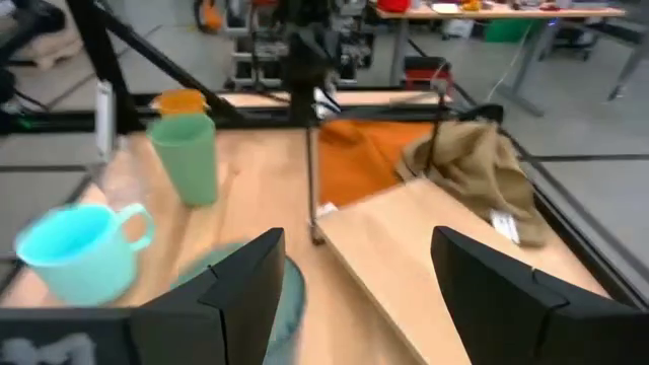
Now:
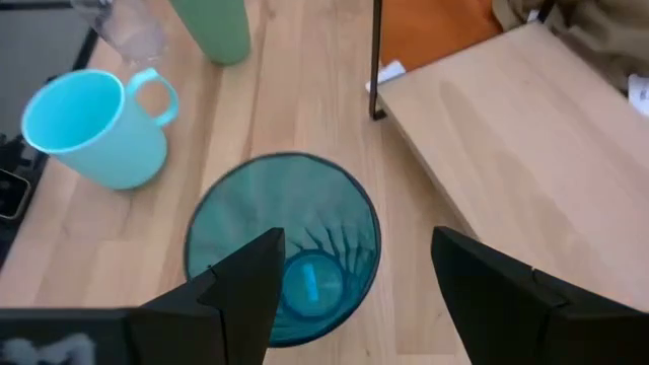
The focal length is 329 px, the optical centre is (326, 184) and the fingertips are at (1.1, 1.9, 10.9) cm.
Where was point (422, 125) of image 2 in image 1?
[350, 245]
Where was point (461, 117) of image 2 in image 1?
[379, 238]
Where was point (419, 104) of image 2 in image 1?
[347, 231]
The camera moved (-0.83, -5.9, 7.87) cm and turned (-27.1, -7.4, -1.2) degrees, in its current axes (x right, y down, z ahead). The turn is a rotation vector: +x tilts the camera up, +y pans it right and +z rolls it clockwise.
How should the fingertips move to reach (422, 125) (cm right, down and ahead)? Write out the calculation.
Same point in image 1: (350, 245)
Lens distortion: small
Without the rotation = (350, 245) rotated by (27.1, 7.4, 1.2) degrees = (396, 86)
Parallax in y = 86 − 125 = -39 px
Pixels from centre = 86 − 184 = -98 px
Depth = (focal length × move down − pixels from centre × move ahead) ÷ parallax = (329 × (-5.9) − (-98) × 7.87) ÷ (-39) = (-1941.1 − (-771.26)) ÷ (-39) = -1169.84 ÷ (-39) = 30.0 cm
Right of the camera = (x − centre x) × depth ÷ focal length = (422 − 326) × 30.0 ÷ 329 = 8.8 cm
Down from the camera = (y − centre y) × depth ÷ focal length = (125 − 184) × 30.0 ÷ 329 = -5.4 cm
Offset = (right, down, depth) − fingertips = (8.8, -5.4, 30.0) − (1.1, 1.9, 10.9) = (7.7, -7.3, 19.1) cm
Would the fingertips close on that exact spot? no
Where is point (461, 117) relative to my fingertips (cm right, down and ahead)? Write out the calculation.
Same point in image 1: (379, 238)
Lens distortion: small
Without the rotation = (379, 238) rotated by (27.1, 7.4, 1.2) degrees = (428, 79)
Parallax in y = 79 − 117 = -38 px
Pixels from centre = 79 − 184 = -105 px
Depth = (focal length × move down − pixels from centre × move ahead) ÷ parallax = (329 × (-5.9) − (-105) × 7.87) ÷ (-38) = (-1941.1 − (-826.35)) ÷ (-38) = -1114.75 ÷ (-38) = 29.3 cm
Right of the camera = (x − centre x) × depth ÷ focal length = (461 − 326) × 29.3 ÷ 329 = 12.0 cm
Down from the camera = (y − centre y) × depth ÷ focal length = (117 − 184) × 29.3 ÷ 329 = -6.0 cm
Offset = (right, down, depth) − fingertips = (12.0, -6.0, 29.3) − (1.1, 1.9, 10.9) = (10.9, -7.9, 18.4) cm
Would the fingertips close on that exact spot? no
